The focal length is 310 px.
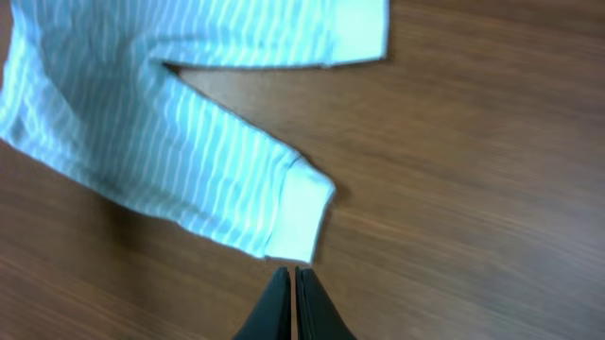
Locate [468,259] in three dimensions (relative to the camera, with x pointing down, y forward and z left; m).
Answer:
(0.058, 0.195, -0.108)

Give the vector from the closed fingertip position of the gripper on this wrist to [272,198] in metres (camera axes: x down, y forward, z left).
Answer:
(-0.013, 0.126, 0.019)

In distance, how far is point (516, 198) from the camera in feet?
0.61

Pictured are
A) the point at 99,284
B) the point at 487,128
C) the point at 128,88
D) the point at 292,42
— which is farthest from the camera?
the point at 99,284

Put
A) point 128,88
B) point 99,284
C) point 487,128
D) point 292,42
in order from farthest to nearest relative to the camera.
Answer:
point 99,284 > point 128,88 > point 292,42 > point 487,128

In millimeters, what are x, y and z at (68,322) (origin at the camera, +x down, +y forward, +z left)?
(142, 281, 214)

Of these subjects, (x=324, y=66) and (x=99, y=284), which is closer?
(x=324, y=66)

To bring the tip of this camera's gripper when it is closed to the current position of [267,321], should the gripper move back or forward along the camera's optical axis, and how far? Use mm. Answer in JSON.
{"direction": "back", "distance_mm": 34}

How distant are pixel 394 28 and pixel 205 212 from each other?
18.7cm

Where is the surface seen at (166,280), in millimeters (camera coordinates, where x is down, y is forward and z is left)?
(92, 251, 109)

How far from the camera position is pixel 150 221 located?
0.825 ft

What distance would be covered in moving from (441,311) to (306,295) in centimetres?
17.2

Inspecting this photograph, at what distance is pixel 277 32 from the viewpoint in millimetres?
213

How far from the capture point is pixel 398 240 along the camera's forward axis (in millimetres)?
205

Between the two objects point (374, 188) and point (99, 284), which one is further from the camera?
point (99, 284)

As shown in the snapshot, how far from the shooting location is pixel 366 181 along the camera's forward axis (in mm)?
207

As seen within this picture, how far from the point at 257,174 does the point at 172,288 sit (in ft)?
0.40

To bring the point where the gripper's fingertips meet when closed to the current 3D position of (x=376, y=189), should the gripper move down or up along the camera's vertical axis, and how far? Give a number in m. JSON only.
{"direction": "up", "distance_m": 0.021}

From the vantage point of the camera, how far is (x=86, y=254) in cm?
27.0

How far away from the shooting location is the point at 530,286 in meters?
0.19

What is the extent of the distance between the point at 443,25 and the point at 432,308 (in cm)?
18.3

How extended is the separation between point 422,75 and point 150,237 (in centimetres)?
23.9

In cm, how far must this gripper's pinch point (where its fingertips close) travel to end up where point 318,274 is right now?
13.3

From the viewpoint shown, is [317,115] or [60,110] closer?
[317,115]

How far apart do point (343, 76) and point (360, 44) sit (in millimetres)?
22

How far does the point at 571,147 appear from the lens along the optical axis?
6.99 inches

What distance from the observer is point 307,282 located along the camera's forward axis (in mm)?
79
